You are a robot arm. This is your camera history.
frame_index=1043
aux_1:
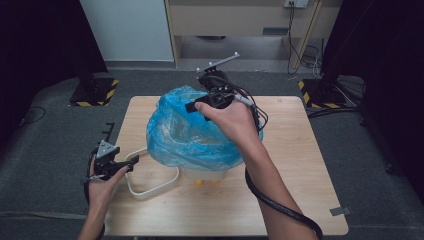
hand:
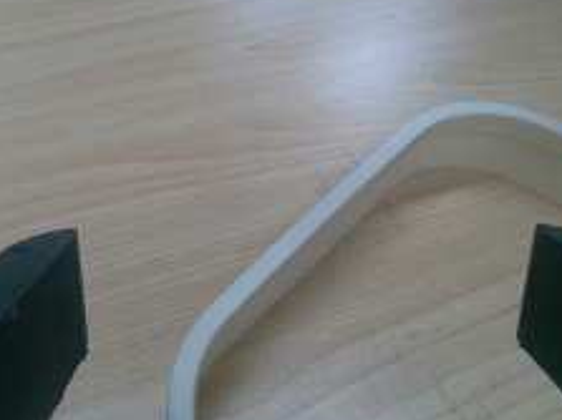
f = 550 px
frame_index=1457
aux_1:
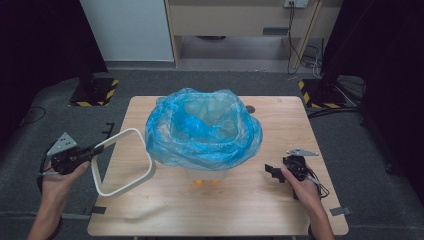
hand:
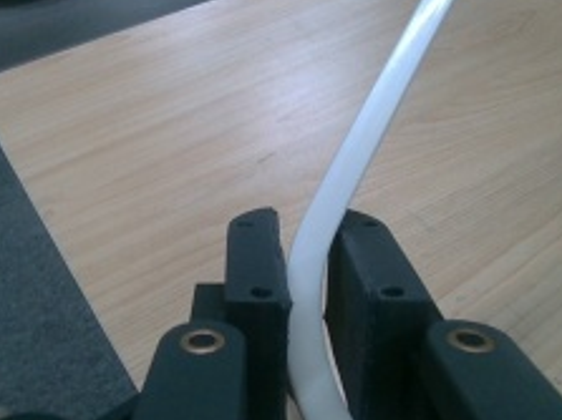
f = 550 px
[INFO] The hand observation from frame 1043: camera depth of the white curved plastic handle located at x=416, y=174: 225mm
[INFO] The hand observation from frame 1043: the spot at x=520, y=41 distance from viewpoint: 294mm
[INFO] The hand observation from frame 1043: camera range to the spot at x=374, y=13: 305mm
